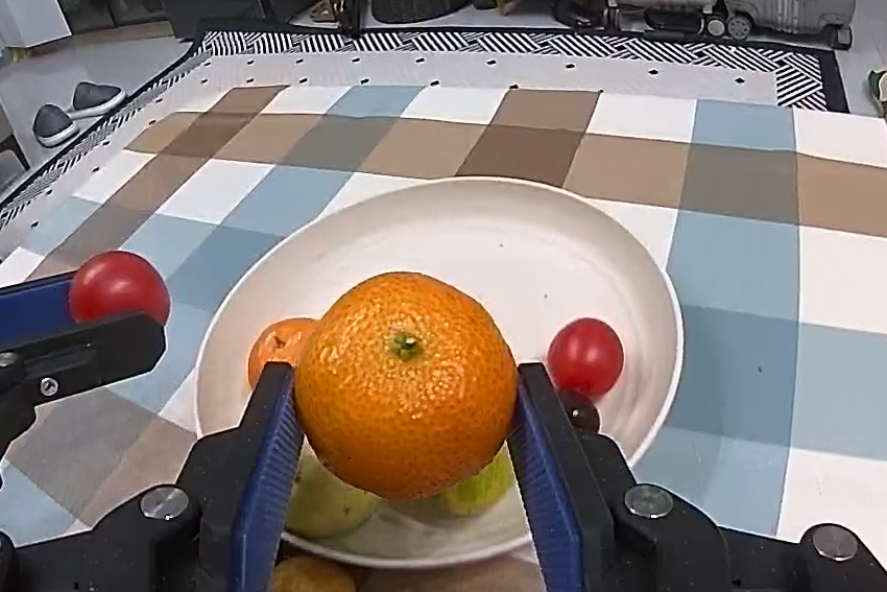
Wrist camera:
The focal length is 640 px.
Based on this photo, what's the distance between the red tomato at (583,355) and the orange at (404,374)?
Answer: about 16.3 centimetres
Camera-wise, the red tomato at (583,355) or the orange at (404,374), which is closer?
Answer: the orange
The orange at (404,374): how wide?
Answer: about 3.9 centimetres
